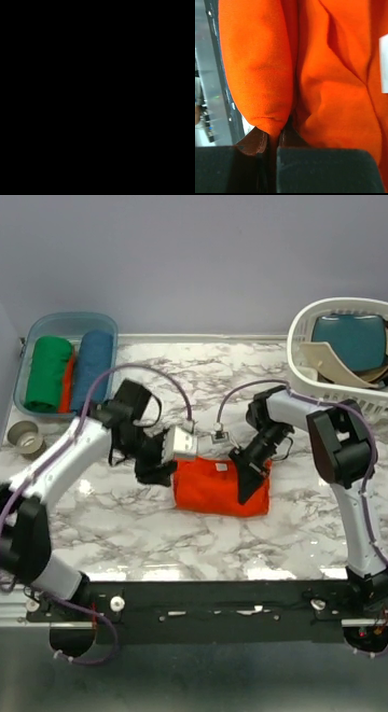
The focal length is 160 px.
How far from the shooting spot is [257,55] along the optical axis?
9.3 cm

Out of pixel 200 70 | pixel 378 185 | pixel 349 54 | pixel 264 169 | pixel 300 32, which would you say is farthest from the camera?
pixel 200 70

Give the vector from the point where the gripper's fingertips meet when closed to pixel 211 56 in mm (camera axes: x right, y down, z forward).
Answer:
(-203, -128, 267)

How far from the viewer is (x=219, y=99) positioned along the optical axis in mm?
448

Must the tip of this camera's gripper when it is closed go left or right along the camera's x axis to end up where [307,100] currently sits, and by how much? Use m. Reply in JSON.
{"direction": "right", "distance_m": 0.025}

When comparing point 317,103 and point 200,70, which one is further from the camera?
point 200,70

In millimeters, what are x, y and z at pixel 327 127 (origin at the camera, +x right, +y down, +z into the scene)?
(23, 20, 101)

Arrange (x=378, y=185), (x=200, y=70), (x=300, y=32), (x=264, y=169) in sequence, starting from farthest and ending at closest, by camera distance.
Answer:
(x=200, y=70)
(x=300, y=32)
(x=264, y=169)
(x=378, y=185)

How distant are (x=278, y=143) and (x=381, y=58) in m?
0.070

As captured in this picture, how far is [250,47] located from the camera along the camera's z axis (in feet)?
0.305

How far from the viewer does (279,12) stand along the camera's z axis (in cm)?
9.2

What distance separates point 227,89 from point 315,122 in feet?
0.946

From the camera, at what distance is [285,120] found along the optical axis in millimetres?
109

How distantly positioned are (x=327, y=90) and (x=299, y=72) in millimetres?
26

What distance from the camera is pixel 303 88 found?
0.110 metres

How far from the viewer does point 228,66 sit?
10.0cm

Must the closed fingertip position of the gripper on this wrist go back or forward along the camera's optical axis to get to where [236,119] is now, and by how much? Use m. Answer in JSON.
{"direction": "forward", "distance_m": 0.199}

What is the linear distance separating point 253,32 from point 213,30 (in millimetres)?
304

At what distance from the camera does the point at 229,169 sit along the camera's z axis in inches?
1.30

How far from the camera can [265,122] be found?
101 mm

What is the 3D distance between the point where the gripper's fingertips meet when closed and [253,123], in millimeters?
47

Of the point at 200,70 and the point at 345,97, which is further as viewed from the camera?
the point at 200,70

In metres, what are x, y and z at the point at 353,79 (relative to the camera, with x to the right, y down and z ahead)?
(0.034, -0.009, 0.089)

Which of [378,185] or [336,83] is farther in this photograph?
[336,83]

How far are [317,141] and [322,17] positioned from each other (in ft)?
0.255

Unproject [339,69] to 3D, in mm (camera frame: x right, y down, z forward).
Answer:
(27, -15, 91)

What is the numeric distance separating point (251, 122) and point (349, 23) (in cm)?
8.2
